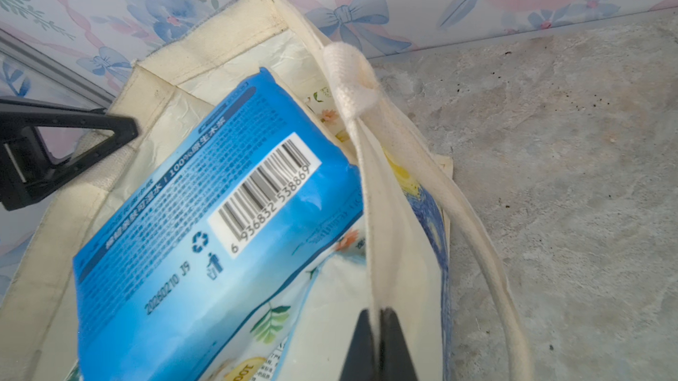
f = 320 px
So how far away from us is the barcode located at 276,178 in this picture?
A. 37.0 centimeters
B. 14.2 centimeters
C. 22.9 centimeters
Answer: B. 14.2 centimeters
Next: overall length of the barcode located at 276,178.
A. 3.3 centimeters
B. 5.4 centimeters
Answer: B. 5.4 centimeters
